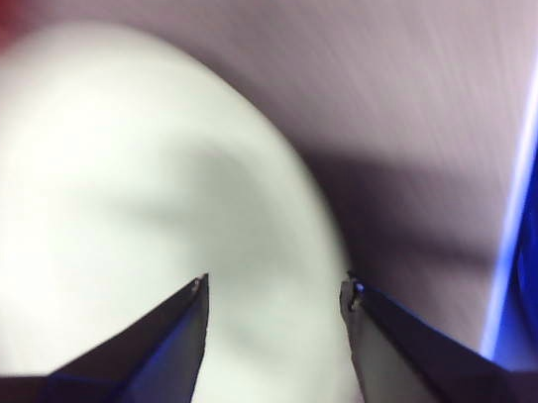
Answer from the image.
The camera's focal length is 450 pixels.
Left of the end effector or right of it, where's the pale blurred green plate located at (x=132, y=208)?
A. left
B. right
A
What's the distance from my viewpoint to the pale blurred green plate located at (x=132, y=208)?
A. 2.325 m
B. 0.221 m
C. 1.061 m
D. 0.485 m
B
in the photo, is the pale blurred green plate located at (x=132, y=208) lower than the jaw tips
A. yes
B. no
B
